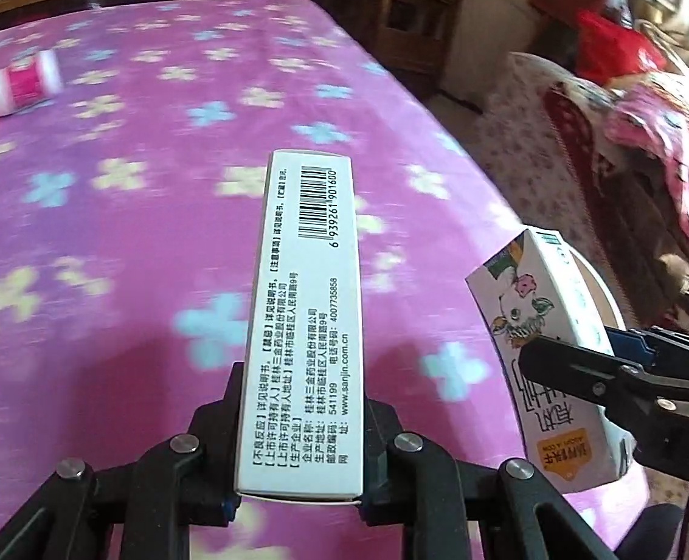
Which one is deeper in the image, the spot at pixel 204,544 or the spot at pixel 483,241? The spot at pixel 483,241 is further.
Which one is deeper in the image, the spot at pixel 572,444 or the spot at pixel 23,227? The spot at pixel 23,227 is further.
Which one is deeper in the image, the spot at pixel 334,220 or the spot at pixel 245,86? The spot at pixel 245,86 is further.
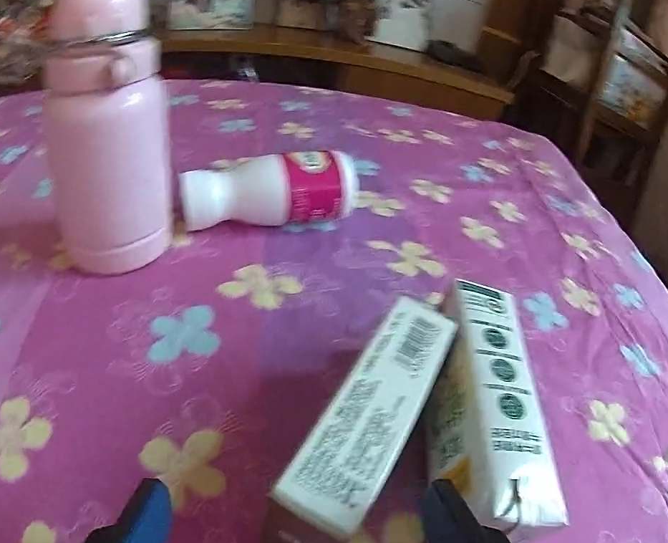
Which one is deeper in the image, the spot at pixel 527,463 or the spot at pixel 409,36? The spot at pixel 409,36 is further.
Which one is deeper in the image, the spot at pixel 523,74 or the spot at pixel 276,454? The spot at pixel 523,74 is further.
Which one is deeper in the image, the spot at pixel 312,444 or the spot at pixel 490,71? The spot at pixel 490,71 is further.
